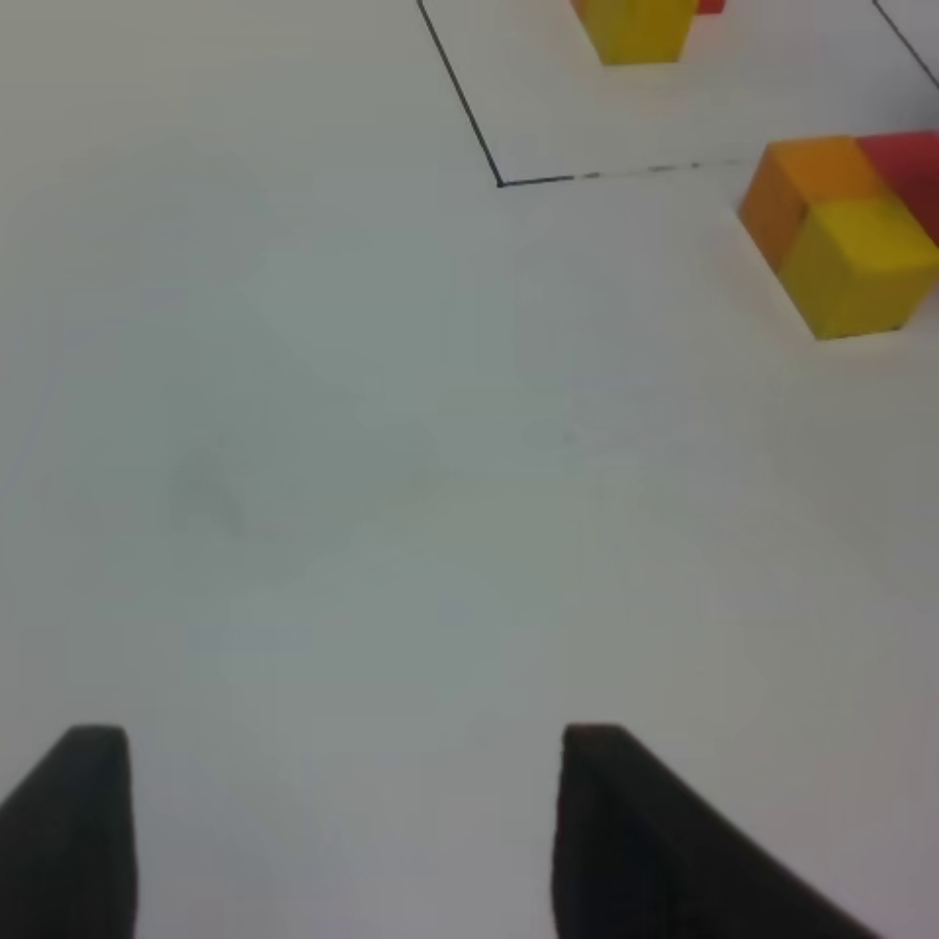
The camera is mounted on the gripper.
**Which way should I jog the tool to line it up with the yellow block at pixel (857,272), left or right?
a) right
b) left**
a

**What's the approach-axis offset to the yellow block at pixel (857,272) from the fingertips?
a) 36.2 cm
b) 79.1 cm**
a

